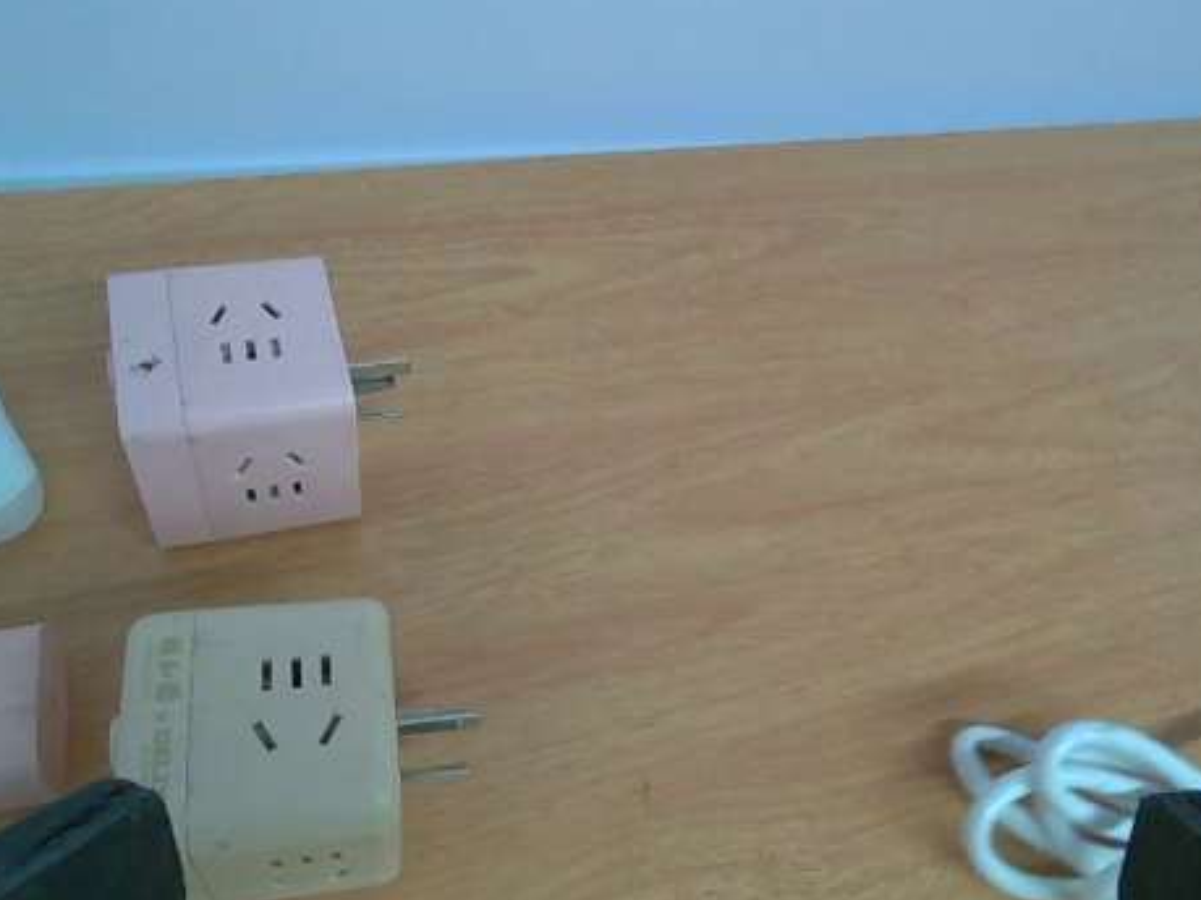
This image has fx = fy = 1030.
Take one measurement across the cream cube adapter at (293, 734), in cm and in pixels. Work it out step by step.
Actual span ≈ 6.9 cm
Edge pixels: (283, 605), (307, 892)
Apparent span = √((307 - 283)² + (892 - 605)²) = 288 px
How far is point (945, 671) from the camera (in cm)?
32.9
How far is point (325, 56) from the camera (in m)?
0.38
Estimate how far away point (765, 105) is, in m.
0.47
